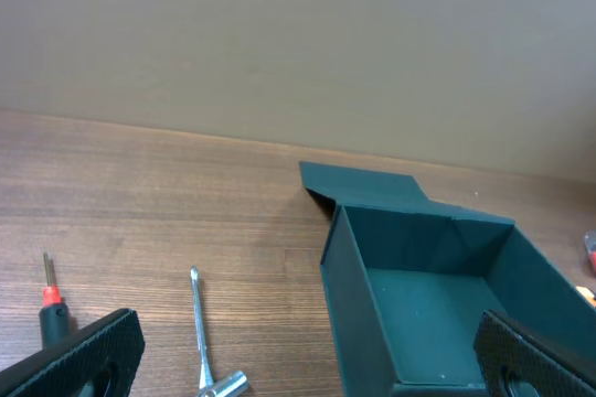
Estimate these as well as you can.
Operator: The screwdriver seen at (54, 310), left of the hand or right of it?
Robot: Left
Operator: Range to the screwdriver seen at (54, 310)? In inches, please.
Robot: 10.1 inches
